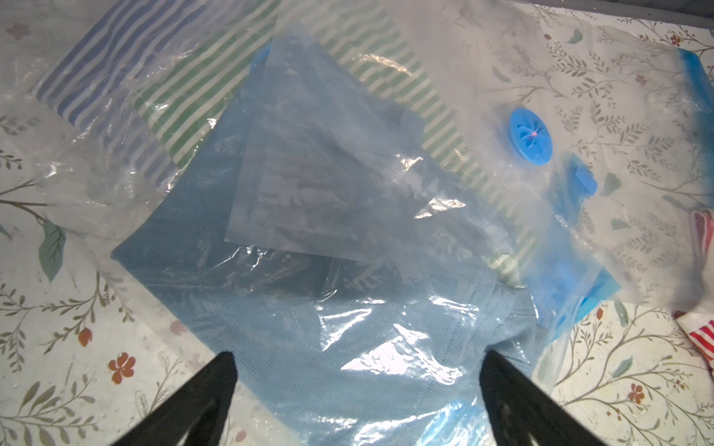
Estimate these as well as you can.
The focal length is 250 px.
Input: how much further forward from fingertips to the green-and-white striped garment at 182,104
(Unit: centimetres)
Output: 16.0 centimetres
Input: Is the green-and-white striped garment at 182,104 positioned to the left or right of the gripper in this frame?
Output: Left
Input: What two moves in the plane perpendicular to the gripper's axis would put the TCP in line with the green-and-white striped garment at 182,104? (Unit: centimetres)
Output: Left 14.3 centimetres / up 7.6 centimetres
